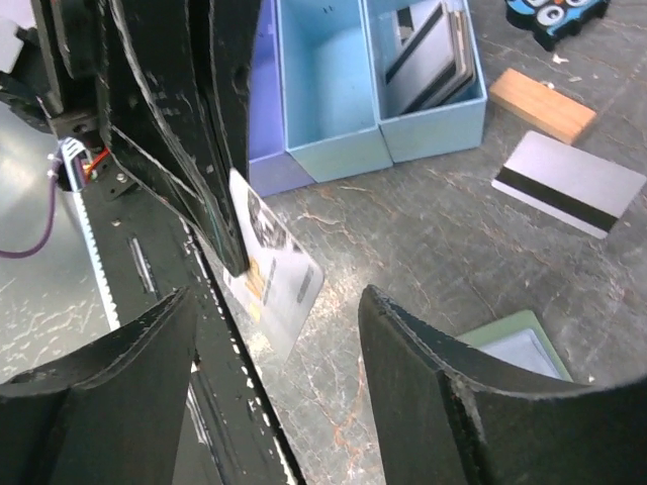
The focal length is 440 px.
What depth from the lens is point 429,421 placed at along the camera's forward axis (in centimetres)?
7.9

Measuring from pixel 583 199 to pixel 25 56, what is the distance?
1.618 feet

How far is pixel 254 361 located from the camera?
0.385 metres

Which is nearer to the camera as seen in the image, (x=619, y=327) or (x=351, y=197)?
(x=619, y=327)

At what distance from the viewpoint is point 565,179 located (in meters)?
0.342

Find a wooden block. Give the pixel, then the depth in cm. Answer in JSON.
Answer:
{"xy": [543, 104], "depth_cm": 34.8}

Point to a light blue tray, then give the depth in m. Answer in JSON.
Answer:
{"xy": [331, 91], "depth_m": 0.430}

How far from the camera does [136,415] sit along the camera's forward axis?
82 mm

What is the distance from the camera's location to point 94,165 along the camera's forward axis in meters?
0.507

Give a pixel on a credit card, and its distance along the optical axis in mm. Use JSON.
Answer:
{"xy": [275, 274], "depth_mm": 167}

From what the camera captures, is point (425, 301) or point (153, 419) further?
point (425, 301)

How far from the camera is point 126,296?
0.449m

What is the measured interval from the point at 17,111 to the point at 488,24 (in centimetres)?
45.7

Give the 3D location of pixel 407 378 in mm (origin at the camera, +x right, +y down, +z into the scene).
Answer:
(17, 28, 92)

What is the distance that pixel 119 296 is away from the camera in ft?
1.482

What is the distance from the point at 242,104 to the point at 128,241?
365 millimetres

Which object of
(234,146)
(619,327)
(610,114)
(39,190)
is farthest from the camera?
(39,190)

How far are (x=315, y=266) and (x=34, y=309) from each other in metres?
0.493

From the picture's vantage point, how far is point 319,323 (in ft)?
1.228

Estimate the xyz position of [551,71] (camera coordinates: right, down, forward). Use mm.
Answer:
(181, -138, 368)
